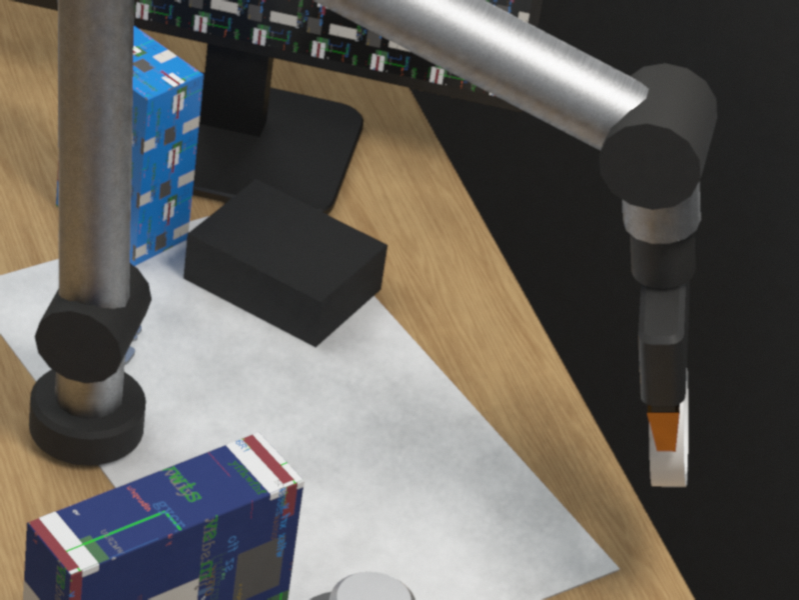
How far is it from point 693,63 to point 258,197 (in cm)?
56.3

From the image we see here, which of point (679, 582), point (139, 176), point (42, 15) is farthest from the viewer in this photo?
point (42, 15)

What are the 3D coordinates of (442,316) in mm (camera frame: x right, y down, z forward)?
(36, 14, 2262)

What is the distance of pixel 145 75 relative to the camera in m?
2.176

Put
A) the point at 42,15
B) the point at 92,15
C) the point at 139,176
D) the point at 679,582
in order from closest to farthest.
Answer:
1. the point at 92,15
2. the point at 679,582
3. the point at 139,176
4. the point at 42,15

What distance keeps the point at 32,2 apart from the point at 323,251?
0.356 metres

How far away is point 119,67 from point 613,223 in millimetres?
1084

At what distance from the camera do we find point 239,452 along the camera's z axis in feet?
6.177

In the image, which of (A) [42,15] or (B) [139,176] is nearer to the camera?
(B) [139,176]

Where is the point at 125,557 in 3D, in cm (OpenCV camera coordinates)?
(-18.1, 16.9, 179.7)

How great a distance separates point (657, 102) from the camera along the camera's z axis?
1769mm

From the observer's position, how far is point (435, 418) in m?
2.160

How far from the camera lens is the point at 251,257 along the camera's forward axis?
220.9 cm

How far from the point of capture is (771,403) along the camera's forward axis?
2.565m

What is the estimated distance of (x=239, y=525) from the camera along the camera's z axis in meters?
1.854

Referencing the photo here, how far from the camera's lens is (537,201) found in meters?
3.058

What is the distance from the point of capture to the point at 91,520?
1.814m

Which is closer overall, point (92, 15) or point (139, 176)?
point (92, 15)

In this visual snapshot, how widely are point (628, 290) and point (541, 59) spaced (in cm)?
110.0

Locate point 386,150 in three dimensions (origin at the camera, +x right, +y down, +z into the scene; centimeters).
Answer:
(-1.2, -13.3, 243.1)

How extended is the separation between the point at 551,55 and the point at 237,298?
0.537 metres

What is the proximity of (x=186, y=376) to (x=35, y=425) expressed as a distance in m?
0.147
